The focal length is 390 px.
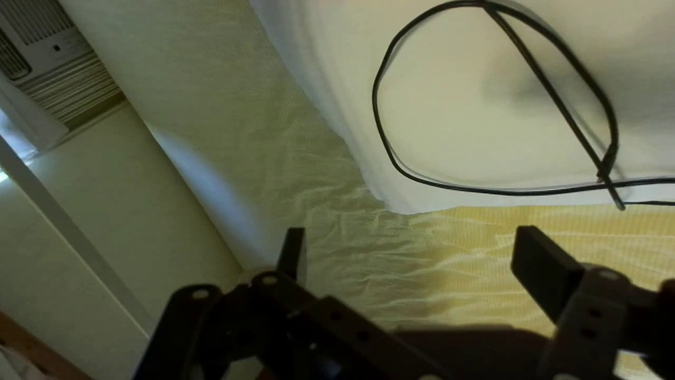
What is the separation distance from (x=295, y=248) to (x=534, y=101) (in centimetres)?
28.5

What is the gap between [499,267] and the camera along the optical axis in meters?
0.770

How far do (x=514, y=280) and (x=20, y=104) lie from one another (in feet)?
4.251

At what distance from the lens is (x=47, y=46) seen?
3.421 feet

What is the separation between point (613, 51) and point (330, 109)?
1.093 ft

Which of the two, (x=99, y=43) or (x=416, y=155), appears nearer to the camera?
(x=416, y=155)

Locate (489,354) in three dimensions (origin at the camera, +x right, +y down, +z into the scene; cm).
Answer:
(3.4, 3.7, 8.8)

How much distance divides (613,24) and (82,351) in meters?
1.418

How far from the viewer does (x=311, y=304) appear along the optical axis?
3.80 inches

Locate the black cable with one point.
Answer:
(520,192)

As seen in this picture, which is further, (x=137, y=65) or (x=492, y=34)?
(x=137, y=65)

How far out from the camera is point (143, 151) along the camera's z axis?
1.236 meters

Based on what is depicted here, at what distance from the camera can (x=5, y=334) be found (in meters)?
1.018

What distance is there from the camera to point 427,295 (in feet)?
3.199

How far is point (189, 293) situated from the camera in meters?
0.106

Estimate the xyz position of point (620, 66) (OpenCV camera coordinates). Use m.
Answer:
(0.203, -0.091, 0.281)

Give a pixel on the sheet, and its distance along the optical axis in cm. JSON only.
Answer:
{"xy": [358, 248], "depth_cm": 100.9}

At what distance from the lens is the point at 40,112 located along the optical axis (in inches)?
42.17

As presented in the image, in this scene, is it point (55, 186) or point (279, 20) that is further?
point (55, 186)
